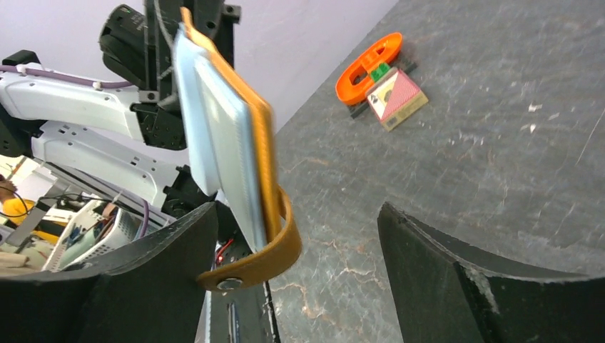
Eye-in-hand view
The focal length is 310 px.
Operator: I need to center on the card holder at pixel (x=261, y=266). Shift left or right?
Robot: left
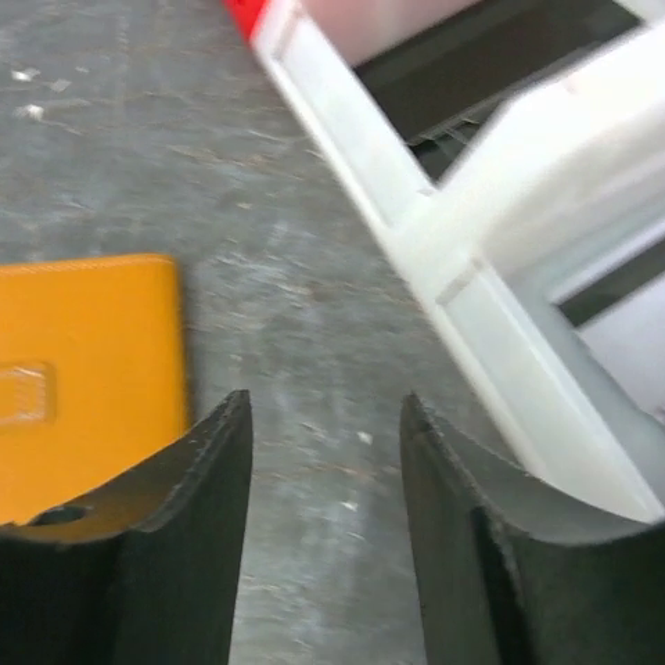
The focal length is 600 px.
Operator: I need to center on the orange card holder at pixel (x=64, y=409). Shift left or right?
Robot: left
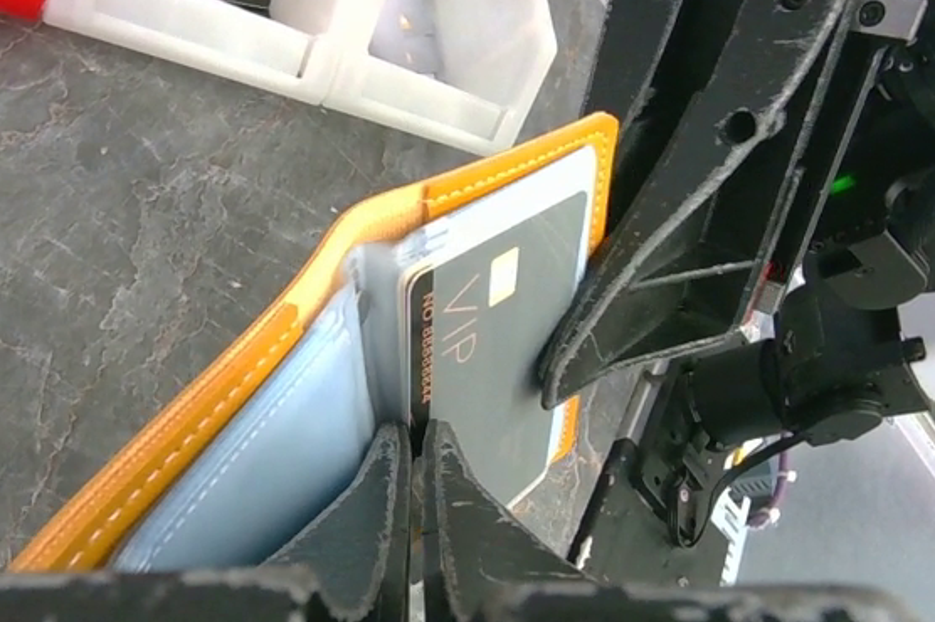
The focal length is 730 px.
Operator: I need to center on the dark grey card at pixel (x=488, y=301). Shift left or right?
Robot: right
